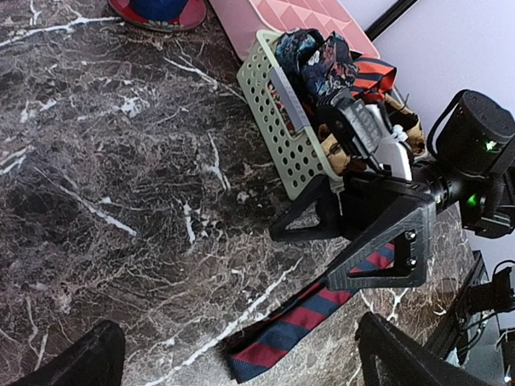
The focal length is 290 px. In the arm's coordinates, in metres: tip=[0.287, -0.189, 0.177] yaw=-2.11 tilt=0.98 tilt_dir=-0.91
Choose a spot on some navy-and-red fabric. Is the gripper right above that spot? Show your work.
Navy-and-red fabric: at (254, 356)
Spot straight below the gripper: (150, 324)
Error right in the picture ≈ 0.097 m
Error up in the picture ≈ -0.029 m
Picture right, in the arm's axes = (cos(yaw), sin(yaw)) = (cos(-2.11), sin(-2.11)) = (-0.513, -0.858)
Picture up, in the arm's axes = (-sin(yaw), cos(yaw)) = (0.858, -0.513)
Move = error right * picture right + error up * picture up = 0.097 * (-0.513, -0.858) + (-0.029) * (0.858, -0.513) = (-0.075, -0.068) m
New position = tip + move = (0.287, -0.189) + (-0.075, -0.068) = (0.212, -0.257) m
Length of the move = sqrt((-0.075)^2 + (-0.068)^2) = 0.101 m
Lined up (within 0.02 m)? 0.101 >= 0.02, so no
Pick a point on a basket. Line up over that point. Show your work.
Basket: at (298, 156)
Spot straight below the gripper: (150, 324)
Error right in the picture ≈ 0.135 m
Error up in the picture ≈ 0.175 m
Picture right, in the arm's axes = (cos(yaw), sin(yaw)) = (cos(-2.11), sin(-2.11)) = (-0.513, -0.858)
Picture up, in the arm's axes = (-sin(yaw), cos(yaw)) = (0.858, -0.513)
Move = error right * picture right + error up * picture up = 0.135 * (-0.513, -0.858) + 0.175 * (0.858, -0.513) = (0.081, -0.206) m
New position = tip + move = (0.287, -0.189) + (0.081, -0.206) = (0.368, -0.395) m
Length of the move = sqrt(0.081^2 + (-0.206)^2) = 0.221 m
Lined up before moving (within 0.02 m)? 0.221 >= 0.02, so no
